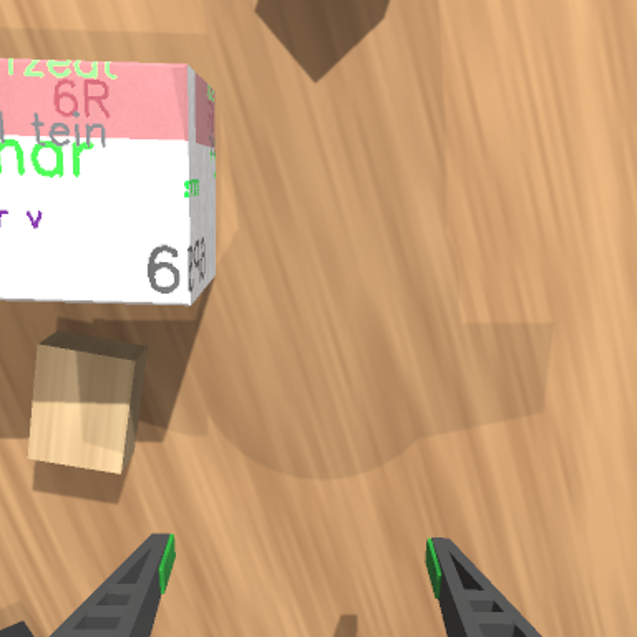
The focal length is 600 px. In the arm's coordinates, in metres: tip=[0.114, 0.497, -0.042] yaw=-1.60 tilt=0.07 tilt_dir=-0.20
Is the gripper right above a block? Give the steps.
Block: at (87, 402)
Going straight down, the gripper lands at: (299, 461)
Offset right in the image ≈ -0.068 m
Offset up in the image ≈ 0.028 m
Image right, in the arm's axes = (cos(yaw), sin(yaw)) = (cos(-1.60), sin(-1.60)) = (-0.029, -1.000)
Image up, in the arm's axes = (-sin(yaw), cos(yaw)) = (1.000, -0.029)
Move = offset right · image right + offset up · image up = -0.068 · (-0.029, -1.000) + 0.028 · (1.000, -0.029) = (0.030, 0.067) m
New position = tip + move = (0.114, 0.497) + (0.030, 0.067) = (0.144, 0.564) m
Distance to move = √(0.030² + 0.067²) = 0.073 m
Lined up (within 0.02 m)? 0.073 ≥ 0.02, so no
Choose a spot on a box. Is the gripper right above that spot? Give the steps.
Box: at (58, 179)
Going straight down, the gripper lands at: (299, 461)
Offset right in the image ≈ -0.059 m
Offset up in the image ≈ 0.097 m
Image right, in the arm's axes = (cos(yaw), sin(yaw)) = (cos(-1.60), sin(-1.60)) = (-0.029, -1.000)
Image up, in the arm's axes = (-sin(yaw), cos(yaw)) = (1.000, -0.029)
Move = offset right · image right + offset up · image up = -0.059 · (-0.029, -1.000) + 0.097 · (1.000, -0.029) = (0.099, 0.056) m
New position = tip + move = (0.114, 0.497) + (0.099, 0.056) = (0.213, 0.553) m
Distance to move = √(0.099² + 0.056²) = 0.114 m
Lined up (within 0.02 m)? 0.114 ≥ 0.02, so no
